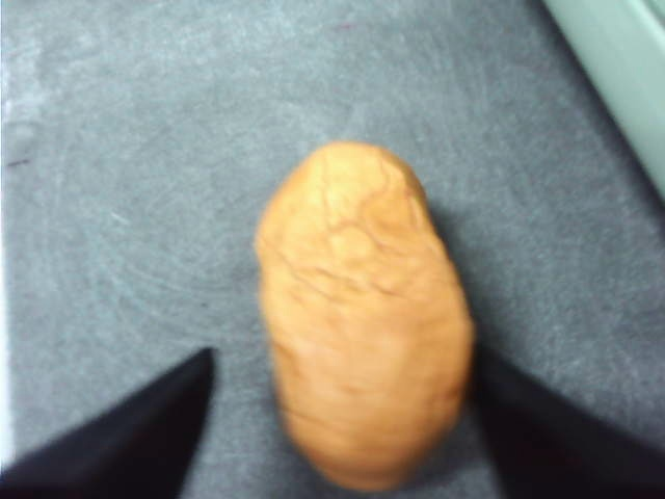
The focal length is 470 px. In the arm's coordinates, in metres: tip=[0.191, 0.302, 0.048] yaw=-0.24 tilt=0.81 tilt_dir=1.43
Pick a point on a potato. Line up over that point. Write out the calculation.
Potato: at (358, 313)
Going straight down, the gripper lands at: (344, 360)
Gap right in the image ≈ 0.006 m
Gap up in the image ≈ 0.007 m
Image right, in the arm's axes = (cos(yaw), sin(yaw)) = (cos(-0.24), sin(-0.24)) = (0.971, -0.238)
Image up, in the arm's axes = (-sin(yaw), cos(yaw)) = (0.238, 0.971)
Move = gap right × image right + gap up × image up = 0.006 × (0.971, -0.238) + 0.007 × (0.238, 0.971) = (0.007, 0.005) m
Goal = tip + move = (0.191, 0.302) + (0.007, 0.005) = (0.198, 0.307) m
Distance to move = √(0.007² + 0.005²) = 0.009 m
Lined up before moving (within 0.02 m)? 0.009 < 0.02, so yes
